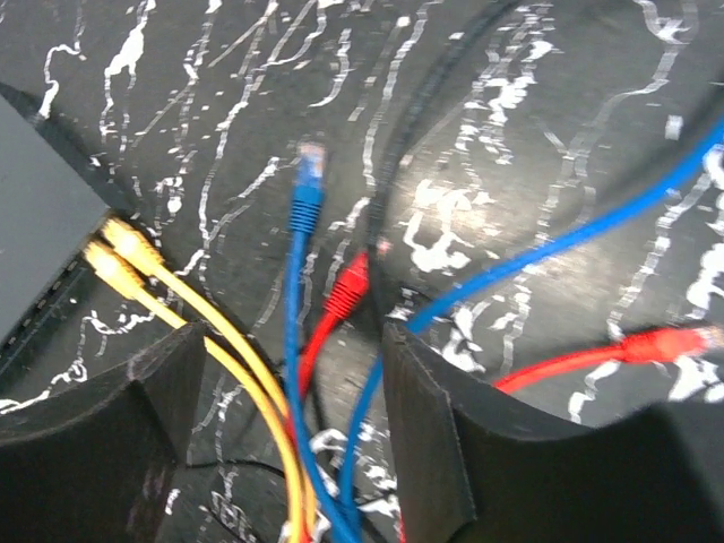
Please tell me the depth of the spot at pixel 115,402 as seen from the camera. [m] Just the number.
0.081
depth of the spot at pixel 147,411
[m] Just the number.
0.092
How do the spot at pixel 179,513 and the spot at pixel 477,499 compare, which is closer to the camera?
spot at pixel 477,499
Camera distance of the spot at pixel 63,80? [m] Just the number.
0.254
